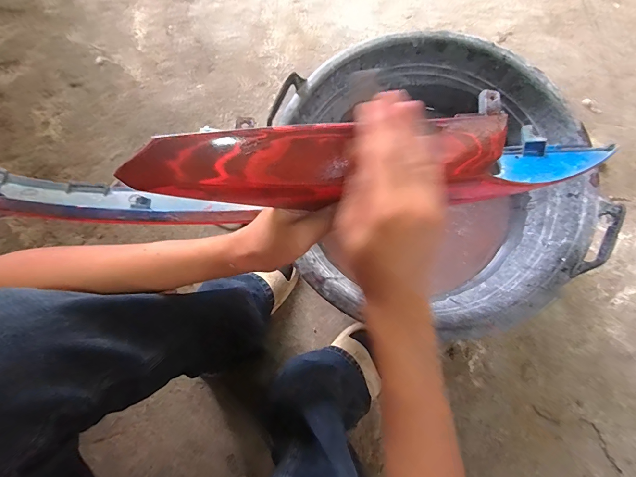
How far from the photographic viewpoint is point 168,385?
2.072 ft

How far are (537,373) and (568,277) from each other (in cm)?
24.4

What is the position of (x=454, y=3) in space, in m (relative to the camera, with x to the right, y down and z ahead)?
(0.309, -0.536, 0.771)

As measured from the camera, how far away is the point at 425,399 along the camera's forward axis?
264 mm

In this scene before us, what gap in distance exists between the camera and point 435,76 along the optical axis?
577mm

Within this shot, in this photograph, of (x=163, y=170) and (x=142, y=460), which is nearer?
(x=163, y=170)

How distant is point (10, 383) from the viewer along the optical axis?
17.4 cm

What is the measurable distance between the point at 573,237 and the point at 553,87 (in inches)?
9.06

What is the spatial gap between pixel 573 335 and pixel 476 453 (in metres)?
0.272

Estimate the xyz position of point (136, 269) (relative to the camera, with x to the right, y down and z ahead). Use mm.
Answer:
(-161, 27, 300)

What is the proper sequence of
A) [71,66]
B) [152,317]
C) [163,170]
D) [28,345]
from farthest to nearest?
[71,66]
[152,317]
[163,170]
[28,345]

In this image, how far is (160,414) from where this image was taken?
614 mm

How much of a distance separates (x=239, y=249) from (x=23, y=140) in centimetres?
71.7

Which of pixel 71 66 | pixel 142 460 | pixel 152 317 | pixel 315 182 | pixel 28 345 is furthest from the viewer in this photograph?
pixel 71 66

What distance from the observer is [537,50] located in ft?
2.428

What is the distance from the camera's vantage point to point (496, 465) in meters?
0.577

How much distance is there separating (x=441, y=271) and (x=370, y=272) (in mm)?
381

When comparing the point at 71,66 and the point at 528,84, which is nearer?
the point at 528,84

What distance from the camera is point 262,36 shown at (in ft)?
2.495

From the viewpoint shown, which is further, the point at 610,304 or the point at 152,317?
the point at 610,304

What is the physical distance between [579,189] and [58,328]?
0.623m

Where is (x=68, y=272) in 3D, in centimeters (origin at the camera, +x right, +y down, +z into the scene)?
(-21.3, 2.9, 29.0)

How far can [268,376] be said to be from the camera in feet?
2.045
